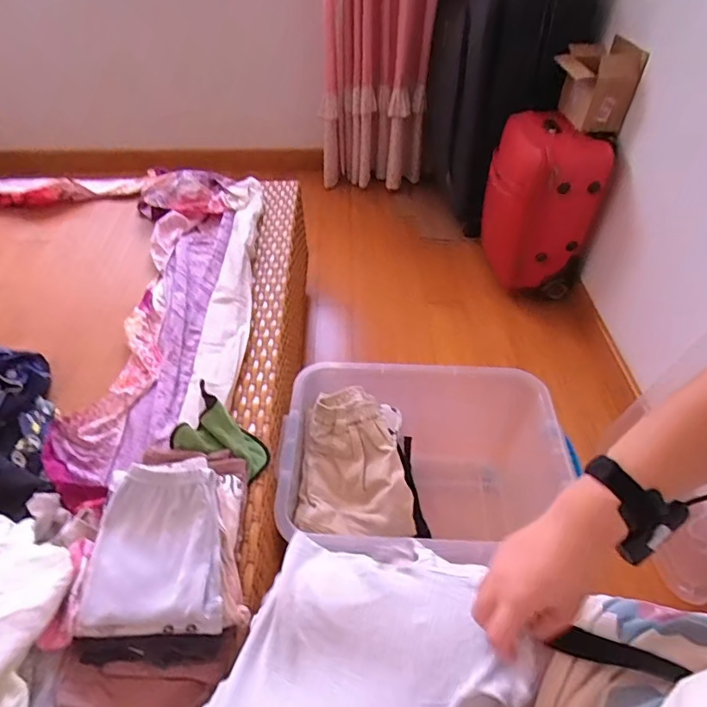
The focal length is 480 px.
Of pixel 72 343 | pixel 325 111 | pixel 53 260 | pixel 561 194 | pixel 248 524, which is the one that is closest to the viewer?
pixel 248 524

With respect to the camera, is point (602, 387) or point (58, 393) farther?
point (602, 387)

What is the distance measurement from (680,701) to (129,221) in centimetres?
146.6

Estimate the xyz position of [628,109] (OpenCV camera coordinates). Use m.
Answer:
(0.709, -0.629, 1.246)

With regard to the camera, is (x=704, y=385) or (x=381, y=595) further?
(x=381, y=595)

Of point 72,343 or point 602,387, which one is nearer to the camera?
point 72,343

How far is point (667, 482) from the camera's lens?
0.401 meters

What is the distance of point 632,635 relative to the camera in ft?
1.404

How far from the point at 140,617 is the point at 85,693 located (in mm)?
108

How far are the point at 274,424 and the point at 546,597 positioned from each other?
589 millimetres

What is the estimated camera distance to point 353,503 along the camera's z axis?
35.64 inches

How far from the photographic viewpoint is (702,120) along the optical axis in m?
0.650

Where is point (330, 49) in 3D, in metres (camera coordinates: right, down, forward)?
(-0.094, -1.252, 1.993)

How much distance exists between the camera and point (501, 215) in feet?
5.287

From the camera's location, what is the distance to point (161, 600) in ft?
1.901

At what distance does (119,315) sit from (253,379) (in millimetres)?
384

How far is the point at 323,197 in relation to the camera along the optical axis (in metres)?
2.254

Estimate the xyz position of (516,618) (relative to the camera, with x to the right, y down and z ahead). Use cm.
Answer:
(13.7, 22.2, 40.4)

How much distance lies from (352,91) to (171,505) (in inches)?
77.50

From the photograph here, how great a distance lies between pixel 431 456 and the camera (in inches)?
47.36

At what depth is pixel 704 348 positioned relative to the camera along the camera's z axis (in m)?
1.016

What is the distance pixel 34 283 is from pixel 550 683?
130.3cm

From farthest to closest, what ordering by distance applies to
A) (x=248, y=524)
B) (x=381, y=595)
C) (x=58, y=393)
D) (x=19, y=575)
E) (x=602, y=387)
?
(x=602, y=387) → (x=58, y=393) → (x=248, y=524) → (x=19, y=575) → (x=381, y=595)
